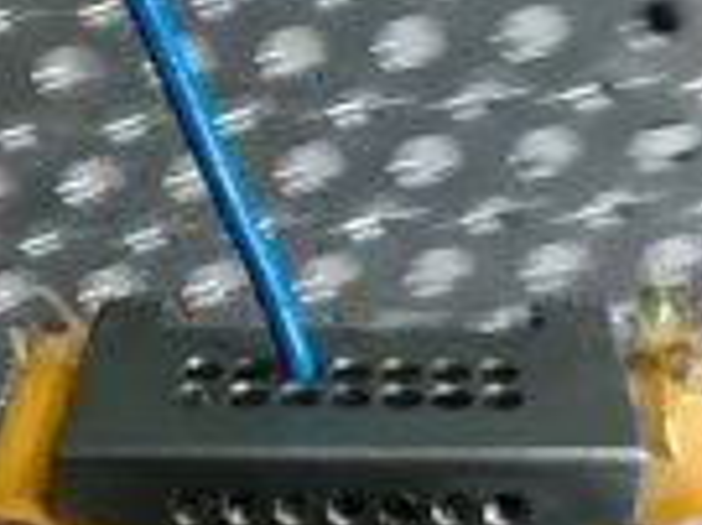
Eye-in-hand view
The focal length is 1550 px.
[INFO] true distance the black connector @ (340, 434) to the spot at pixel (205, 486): 1.1 cm
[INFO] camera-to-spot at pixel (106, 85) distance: 26.8 cm
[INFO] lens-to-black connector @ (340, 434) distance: 11.3 cm
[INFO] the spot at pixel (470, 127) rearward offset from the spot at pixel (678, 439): 14.0 cm
